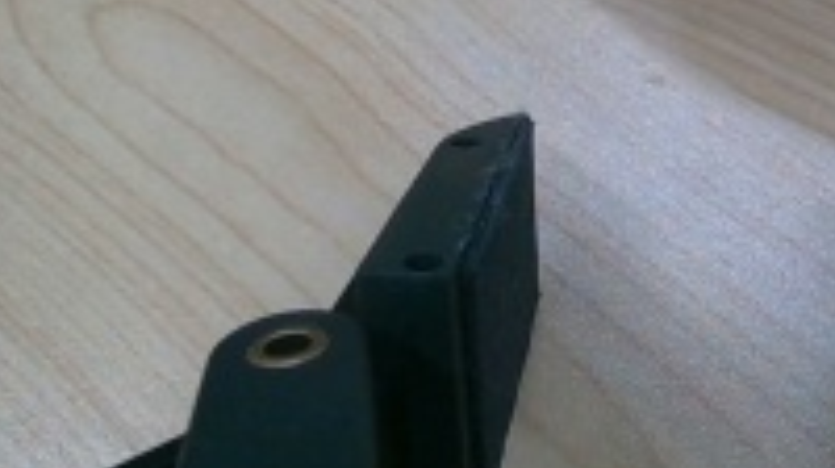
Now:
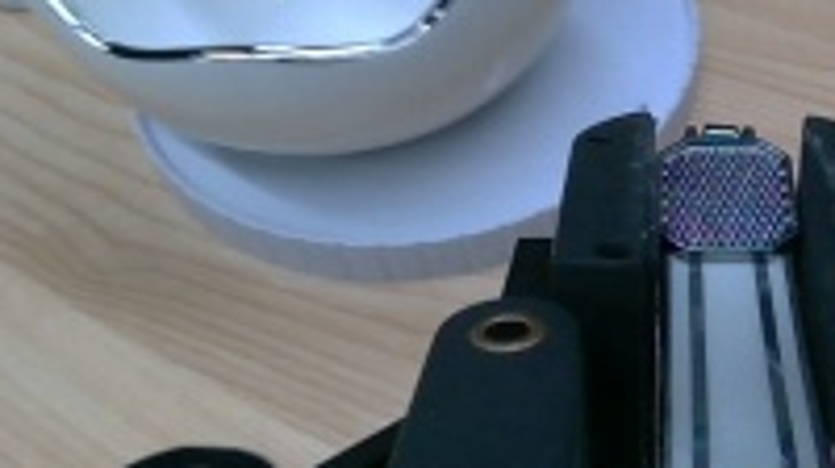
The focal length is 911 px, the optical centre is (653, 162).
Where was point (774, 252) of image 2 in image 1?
moved
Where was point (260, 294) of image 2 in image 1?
out of view
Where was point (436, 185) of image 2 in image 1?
out of view
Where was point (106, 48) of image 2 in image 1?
out of view
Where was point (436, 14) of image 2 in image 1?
out of view
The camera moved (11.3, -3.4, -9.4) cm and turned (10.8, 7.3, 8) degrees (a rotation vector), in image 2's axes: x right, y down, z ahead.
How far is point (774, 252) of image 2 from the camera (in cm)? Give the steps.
Same point in image 1: it moved, so can't triangulate
Estimated depth ≈ 10.1 cm
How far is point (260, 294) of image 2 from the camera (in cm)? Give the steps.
Same point in image 1: out of view, so can't triangulate
Estimated depth ≈ 22.9 cm
